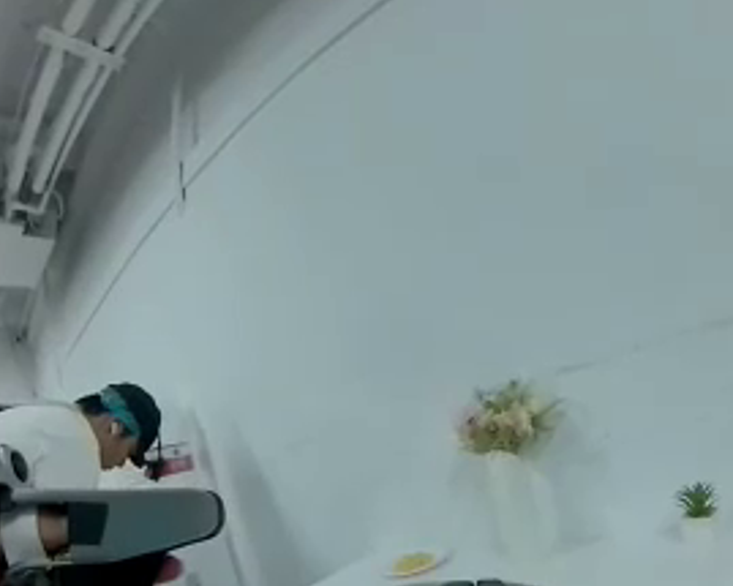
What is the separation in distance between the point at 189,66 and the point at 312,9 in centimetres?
96.1

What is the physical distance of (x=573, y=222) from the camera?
26.79 inches

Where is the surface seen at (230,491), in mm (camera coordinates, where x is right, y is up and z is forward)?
(-490, -650, 1315)

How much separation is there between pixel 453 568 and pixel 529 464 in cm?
25.6

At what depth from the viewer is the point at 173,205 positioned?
1821 mm

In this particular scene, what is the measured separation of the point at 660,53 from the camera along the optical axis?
611mm

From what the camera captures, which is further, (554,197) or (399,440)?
(399,440)

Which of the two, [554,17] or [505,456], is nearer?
[505,456]

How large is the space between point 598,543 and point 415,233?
2.373ft

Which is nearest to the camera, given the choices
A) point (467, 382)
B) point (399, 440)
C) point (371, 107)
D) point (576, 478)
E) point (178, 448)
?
point (576, 478)

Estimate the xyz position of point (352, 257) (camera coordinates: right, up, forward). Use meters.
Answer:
(-0.034, 0.086, 1.030)

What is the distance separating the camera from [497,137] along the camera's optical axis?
81.2 centimetres

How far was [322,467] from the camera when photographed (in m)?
1.017

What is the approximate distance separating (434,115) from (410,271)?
1.196 feet

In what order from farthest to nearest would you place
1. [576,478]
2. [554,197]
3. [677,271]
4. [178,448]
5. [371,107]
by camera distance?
[178,448], [371,107], [554,197], [576,478], [677,271]

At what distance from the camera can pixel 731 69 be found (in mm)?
521

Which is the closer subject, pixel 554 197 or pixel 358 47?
pixel 554 197

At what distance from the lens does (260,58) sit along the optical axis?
1526mm

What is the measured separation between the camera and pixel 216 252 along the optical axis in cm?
149.0

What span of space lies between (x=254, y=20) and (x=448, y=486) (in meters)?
1.865

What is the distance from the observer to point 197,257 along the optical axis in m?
1.589

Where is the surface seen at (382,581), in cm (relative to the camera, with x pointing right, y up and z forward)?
(0.6, -54.4, 67.1)

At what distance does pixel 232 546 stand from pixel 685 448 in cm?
143.9
